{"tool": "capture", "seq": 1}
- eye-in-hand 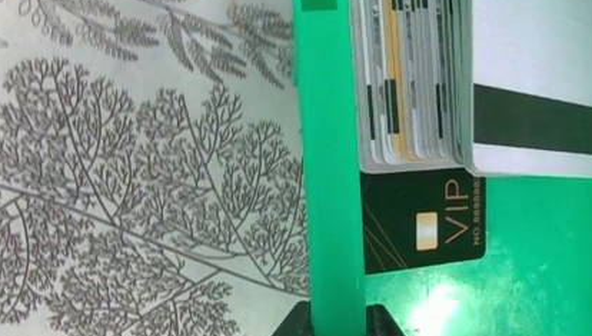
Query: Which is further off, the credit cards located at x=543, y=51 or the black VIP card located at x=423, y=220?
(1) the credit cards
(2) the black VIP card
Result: (2) the black VIP card
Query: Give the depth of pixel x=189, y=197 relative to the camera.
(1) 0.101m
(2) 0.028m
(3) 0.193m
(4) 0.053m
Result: (3) 0.193m
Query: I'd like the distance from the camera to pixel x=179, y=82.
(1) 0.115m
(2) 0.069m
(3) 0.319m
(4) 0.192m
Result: (4) 0.192m
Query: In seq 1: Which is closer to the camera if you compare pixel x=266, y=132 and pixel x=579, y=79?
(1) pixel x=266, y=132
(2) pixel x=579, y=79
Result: (2) pixel x=579, y=79
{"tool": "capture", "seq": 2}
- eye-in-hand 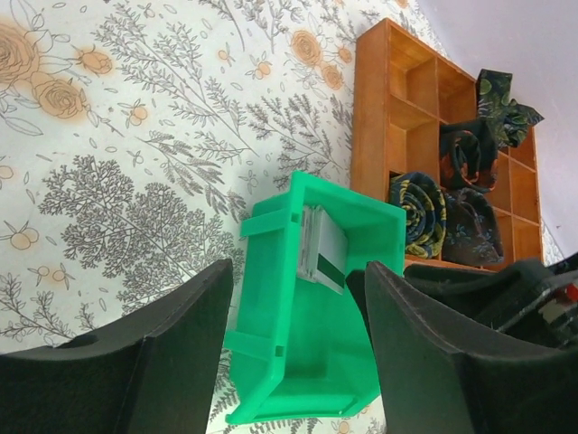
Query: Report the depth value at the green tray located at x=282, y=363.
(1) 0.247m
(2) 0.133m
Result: (1) 0.247m
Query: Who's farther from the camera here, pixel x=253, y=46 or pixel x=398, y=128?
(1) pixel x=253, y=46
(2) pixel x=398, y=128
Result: (2) pixel x=398, y=128
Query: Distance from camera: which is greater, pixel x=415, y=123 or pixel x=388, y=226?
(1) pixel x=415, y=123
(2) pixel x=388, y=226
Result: (1) pixel x=415, y=123
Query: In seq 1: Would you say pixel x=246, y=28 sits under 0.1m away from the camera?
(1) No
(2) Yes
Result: (1) No
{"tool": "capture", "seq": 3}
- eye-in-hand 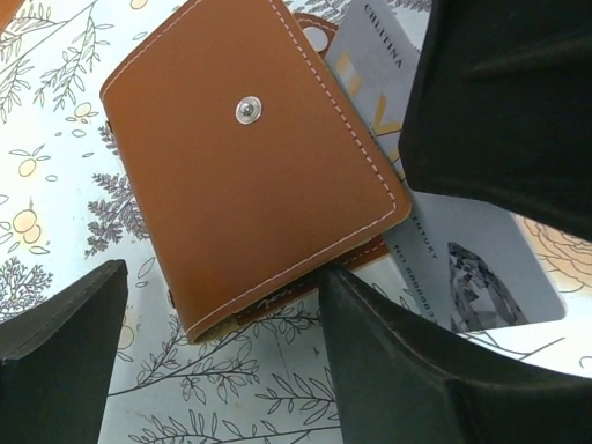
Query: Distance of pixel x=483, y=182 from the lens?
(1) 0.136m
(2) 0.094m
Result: (2) 0.094m
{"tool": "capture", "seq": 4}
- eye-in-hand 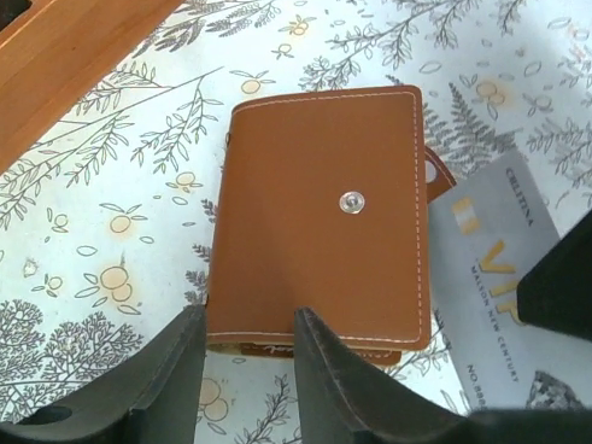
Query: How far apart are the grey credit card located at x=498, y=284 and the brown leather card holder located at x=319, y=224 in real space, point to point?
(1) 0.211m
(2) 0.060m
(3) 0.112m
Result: (2) 0.060m
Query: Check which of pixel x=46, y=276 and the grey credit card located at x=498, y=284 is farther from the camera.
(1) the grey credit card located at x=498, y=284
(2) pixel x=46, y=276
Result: (2) pixel x=46, y=276
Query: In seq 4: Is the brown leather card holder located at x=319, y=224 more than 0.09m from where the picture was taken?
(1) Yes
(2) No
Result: (1) Yes
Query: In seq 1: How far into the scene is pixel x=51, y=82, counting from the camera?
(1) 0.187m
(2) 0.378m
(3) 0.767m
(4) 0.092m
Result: (1) 0.187m
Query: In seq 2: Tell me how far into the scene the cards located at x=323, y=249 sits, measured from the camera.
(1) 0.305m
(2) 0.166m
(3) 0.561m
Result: (1) 0.305m
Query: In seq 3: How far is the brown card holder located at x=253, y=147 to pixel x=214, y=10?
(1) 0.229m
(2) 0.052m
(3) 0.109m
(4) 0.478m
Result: (2) 0.052m
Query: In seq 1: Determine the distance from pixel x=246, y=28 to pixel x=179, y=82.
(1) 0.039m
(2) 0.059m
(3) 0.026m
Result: (3) 0.026m
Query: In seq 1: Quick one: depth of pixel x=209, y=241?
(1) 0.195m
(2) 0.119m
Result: (1) 0.195m
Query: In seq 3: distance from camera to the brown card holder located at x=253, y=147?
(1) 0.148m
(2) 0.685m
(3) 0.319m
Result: (1) 0.148m
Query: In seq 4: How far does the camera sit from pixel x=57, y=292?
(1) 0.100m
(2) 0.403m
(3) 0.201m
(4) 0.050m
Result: (3) 0.201m
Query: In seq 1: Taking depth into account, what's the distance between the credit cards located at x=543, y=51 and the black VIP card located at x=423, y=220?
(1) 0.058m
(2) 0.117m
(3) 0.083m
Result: (1) 0.058m
